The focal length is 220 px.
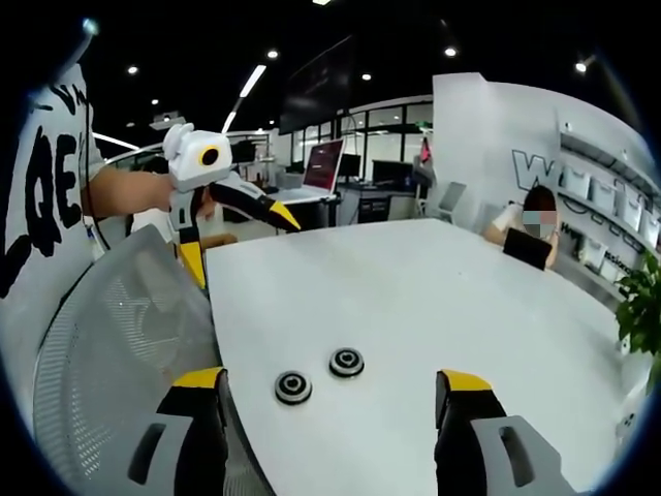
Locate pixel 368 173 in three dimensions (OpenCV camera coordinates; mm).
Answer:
(675, -1714, 3843)

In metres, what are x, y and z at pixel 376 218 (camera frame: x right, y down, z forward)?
(0.488, -0.500, 2.352)

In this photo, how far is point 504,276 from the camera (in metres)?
0.546

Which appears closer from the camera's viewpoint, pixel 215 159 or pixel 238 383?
pixel 215 159

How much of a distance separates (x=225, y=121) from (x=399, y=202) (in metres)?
3.917

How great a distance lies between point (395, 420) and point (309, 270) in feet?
1.246

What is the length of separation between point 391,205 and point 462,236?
4.997ft

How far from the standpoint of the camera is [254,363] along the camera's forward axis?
0.858ft

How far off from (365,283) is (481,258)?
51.6 cm

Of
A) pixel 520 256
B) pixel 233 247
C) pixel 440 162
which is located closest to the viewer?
pixel 233 247

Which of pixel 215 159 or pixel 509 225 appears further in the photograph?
pixel 509 225

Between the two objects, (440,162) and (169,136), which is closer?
(169,136)

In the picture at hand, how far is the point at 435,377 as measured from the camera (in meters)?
0.248

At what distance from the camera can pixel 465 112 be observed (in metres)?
1.664

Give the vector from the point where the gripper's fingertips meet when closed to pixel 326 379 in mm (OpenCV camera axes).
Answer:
(-11, 85, 123)

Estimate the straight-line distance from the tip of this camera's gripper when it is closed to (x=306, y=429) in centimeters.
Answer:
13.4

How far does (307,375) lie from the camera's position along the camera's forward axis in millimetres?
253

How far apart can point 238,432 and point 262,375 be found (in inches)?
3.40

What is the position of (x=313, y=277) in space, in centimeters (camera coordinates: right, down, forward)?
(-4.2, 3.1, 48.3)

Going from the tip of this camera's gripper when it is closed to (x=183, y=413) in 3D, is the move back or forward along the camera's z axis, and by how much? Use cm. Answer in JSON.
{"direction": "back", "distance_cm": 7.1}

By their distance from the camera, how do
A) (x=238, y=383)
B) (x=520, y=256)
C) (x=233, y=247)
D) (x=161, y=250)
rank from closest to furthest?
(x=238, y=383), (x=161, y=250), (x=233, y=247), (x=520, y=256)

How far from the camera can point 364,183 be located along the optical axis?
2483 mm

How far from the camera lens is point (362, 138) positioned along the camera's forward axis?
12.225 feet

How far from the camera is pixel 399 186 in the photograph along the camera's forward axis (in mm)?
2434

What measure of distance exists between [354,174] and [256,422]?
2873mm

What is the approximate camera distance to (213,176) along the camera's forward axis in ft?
0.728

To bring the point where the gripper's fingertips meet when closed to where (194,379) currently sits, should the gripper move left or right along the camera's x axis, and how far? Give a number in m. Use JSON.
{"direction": "left", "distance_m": 0.072}
